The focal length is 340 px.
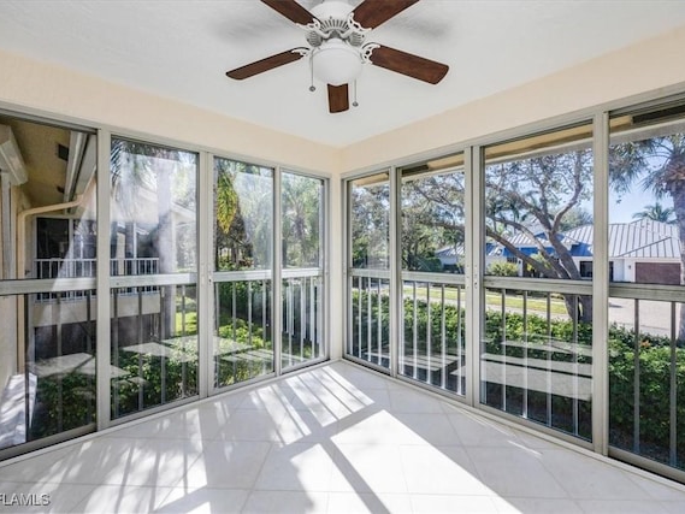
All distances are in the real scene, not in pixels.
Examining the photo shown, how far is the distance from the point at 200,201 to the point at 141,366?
1.35 meters

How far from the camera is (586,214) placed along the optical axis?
207 cm

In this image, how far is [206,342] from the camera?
285cm

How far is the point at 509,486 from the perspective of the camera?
68.3 inches

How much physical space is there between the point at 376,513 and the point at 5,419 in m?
2.30

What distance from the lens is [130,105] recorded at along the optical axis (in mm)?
2423

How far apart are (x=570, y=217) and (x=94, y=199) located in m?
3.18

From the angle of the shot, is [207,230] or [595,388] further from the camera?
[207,230]

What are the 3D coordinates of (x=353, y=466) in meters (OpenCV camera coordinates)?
(0.07, 1.20, 1.93)

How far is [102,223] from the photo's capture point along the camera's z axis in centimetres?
235

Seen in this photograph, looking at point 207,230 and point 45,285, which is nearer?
point 45,285

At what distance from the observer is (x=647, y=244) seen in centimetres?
186

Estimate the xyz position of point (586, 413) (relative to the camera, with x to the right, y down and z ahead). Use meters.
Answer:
(1.55, 0.99, 2.09)

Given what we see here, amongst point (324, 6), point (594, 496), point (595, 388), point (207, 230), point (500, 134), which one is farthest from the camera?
point (207, 230)

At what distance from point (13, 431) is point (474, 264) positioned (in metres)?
3.26

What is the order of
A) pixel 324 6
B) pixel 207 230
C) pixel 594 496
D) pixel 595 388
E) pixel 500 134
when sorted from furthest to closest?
pixel 207 230 > pixel 500 134 > pixel 595 388 > pixel 594 496 > pixel 324 6

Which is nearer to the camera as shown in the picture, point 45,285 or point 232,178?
point 45,285

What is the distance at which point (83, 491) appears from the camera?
1.75 meters

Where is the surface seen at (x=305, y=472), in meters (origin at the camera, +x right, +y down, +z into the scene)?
(-0.20, 1.20, 1.88)

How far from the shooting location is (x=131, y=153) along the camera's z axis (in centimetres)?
251

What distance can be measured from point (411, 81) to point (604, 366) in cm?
215

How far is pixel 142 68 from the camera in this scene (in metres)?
2.14

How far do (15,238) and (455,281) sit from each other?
119 inches
